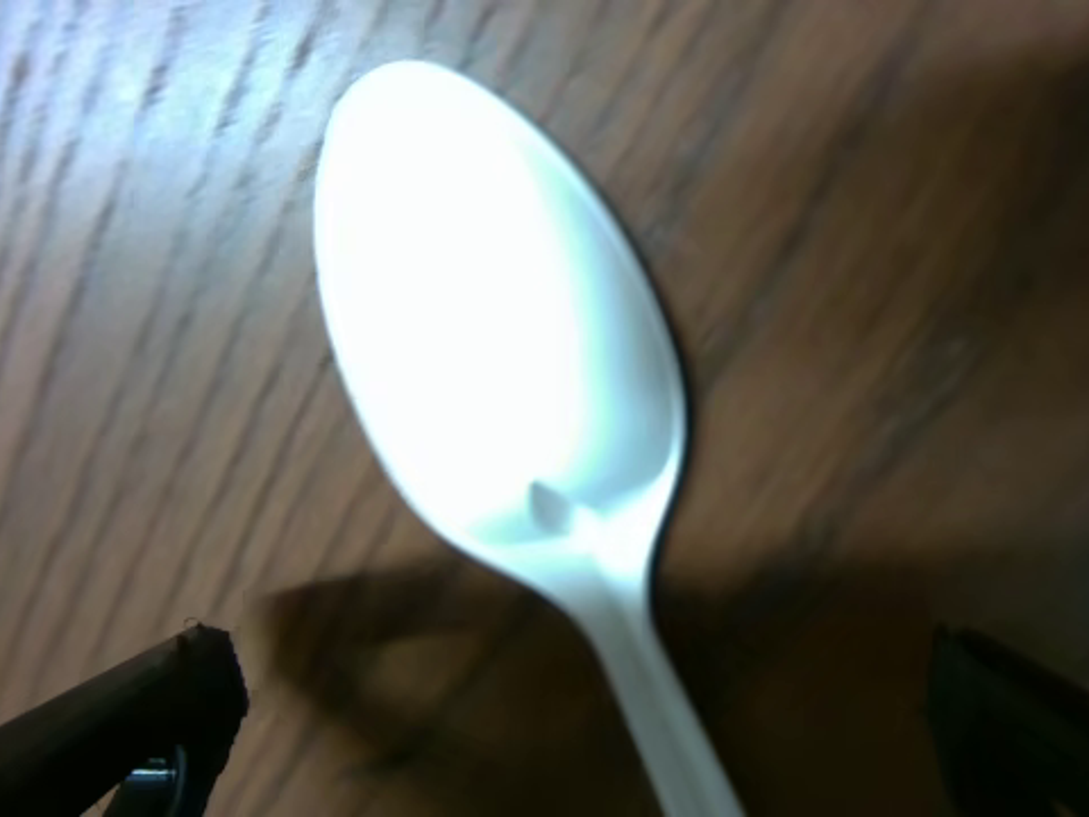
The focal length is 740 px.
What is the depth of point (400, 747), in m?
0.107
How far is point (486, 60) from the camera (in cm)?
7.8
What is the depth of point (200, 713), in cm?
8.8
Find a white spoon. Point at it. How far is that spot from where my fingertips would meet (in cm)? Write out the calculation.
Where the fingertips would meet: pixel (568, 671), depth: about 9.5 cm
White spoon: pixel (495, 321), depth: about 8.4 cm
Ahead = object depth - fingertip depth = 8.4 - 9.5 = -1.1 cm
Right of the fingertips: about -0.8 cm
Down from the fingertips: about -4.4 cm
Distance = sqrt(ahead^2 + right^2 + down^2) = sqrt((-1.1)^2 + (-0.8)^2 + (-4.4)^2) = 4.6 cm
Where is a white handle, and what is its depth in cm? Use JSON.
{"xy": [688, 775], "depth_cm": 10.6}
